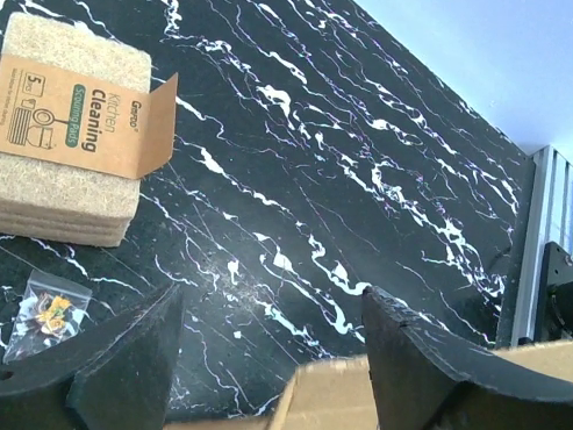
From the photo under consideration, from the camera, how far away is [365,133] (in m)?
0.536

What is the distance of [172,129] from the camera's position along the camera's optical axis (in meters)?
0.306

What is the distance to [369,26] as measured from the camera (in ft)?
2.106

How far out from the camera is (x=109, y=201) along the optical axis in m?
0.296

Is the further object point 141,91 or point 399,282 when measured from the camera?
point 399,282

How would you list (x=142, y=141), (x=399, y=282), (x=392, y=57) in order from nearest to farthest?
(x=142, y=141) < (x=399, y=282) < (x=392, y=57)

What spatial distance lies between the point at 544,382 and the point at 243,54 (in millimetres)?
474

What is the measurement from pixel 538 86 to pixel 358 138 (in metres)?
0.365

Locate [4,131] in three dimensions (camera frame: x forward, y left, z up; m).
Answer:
(0.279, 0.176, 0.052)

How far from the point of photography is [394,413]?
0.346 feet

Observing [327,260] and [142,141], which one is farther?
[327,260]

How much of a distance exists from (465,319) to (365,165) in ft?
0.652

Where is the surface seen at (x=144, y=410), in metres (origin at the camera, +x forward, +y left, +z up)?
(0.109, 0.035, -0.049)

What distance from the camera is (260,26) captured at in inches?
20.75

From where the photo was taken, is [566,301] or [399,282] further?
[566,301]

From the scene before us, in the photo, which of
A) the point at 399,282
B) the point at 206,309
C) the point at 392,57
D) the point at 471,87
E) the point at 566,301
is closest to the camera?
the point at 206,309

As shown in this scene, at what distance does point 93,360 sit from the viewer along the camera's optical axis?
3.29 inches

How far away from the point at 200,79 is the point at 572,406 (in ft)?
1.464

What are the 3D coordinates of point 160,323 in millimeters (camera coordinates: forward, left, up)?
(123, 35, -30)

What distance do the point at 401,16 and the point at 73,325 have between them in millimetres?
627

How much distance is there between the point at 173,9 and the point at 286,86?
139 millimetres

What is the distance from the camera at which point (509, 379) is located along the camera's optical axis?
2.84 inches

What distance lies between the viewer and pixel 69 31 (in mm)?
334
